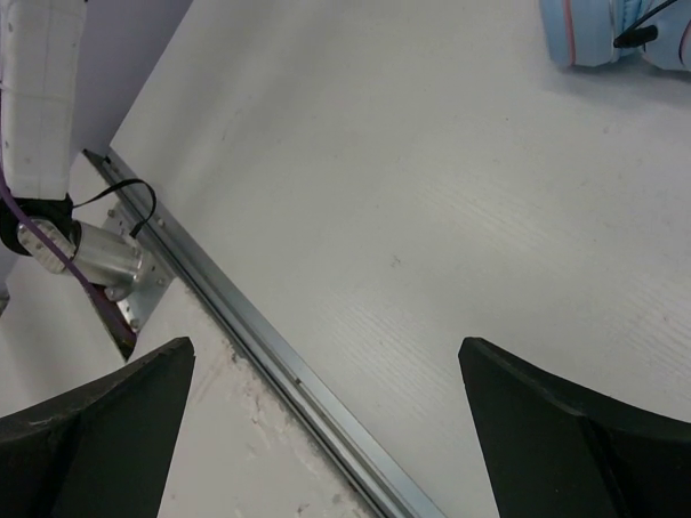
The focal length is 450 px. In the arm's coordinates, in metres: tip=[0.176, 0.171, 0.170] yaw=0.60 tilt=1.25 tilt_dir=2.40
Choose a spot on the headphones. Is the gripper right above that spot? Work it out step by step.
Headphones: at (591, 33)
Spot straight below the gripper: (487, 389)
Gap right in the picture ≈ 0.101 m
Gap up in the picture ≈ 0.192 m
Picture right, in the arm's axes = (cos(yaw), sin(yaw)) = (cos(0.60), sin(0.60)) = (0.825, 0.565)
Picture up, in the arm's axes = (-sin(yaw), cos(yaw)) = (-0.565, 0.825)
Move = gap right * picture right + gap up * picture up = 0.101 * (0.825, 0.565) + 0.192 * (-0.565, 0.825) = (-0.025, 0.215) m
New position = tip + move = (0.176, 0.171) + (-0.025, 0.215) = (0.151, 0.386) m
Length of the move = sqrt((-0.025)^2 + 0.215^2) = 0.216 m
Lined up (within 0.02 m)? 0.216 >= 0.02, so no
